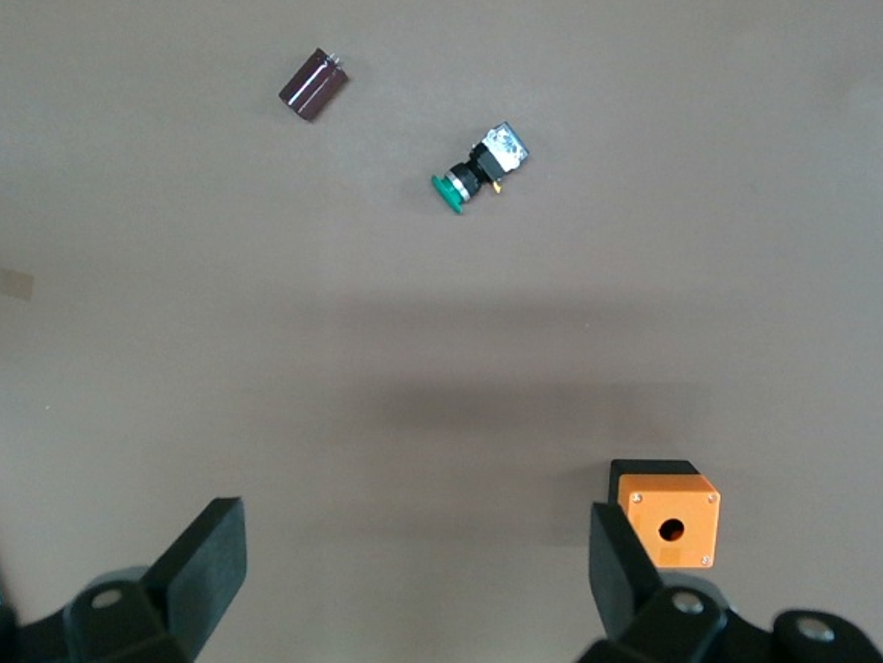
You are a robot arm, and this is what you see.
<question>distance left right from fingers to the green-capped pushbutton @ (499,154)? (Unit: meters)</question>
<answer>0.045 m to the right</answer>
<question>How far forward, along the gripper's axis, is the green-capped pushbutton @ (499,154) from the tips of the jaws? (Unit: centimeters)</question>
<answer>about 33.2 cm</answer>
